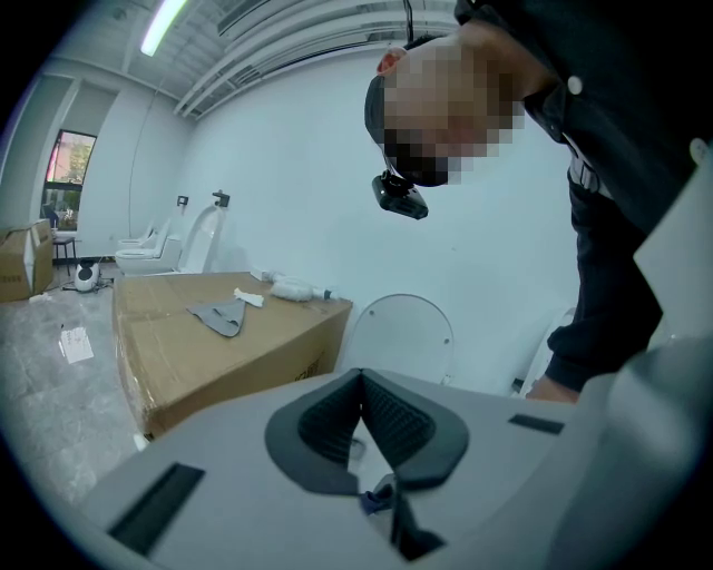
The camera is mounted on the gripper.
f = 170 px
Range to the spot at (479,375)? Answer in a sentence.
The photo places the spot at (479,375) at a depth of 660mm.
hey which is further back, the spot at (298,262) or the spot at (455,183)
Answer in a sentence.
Between the spot at (298,262) and the spot at (455,183), the one lying at greater depth is the spot at (298,262).
I'd like to know which is nearer the camera: the spot at (287,275) or the spot at (218,279). Answer in a sentence.
The nearer to the camera, of the spot at (287,275) and the spot at (218,279), is the spot at (218,279).
Is the spot at (230,217) more distant from the camera than 2000mm?
No
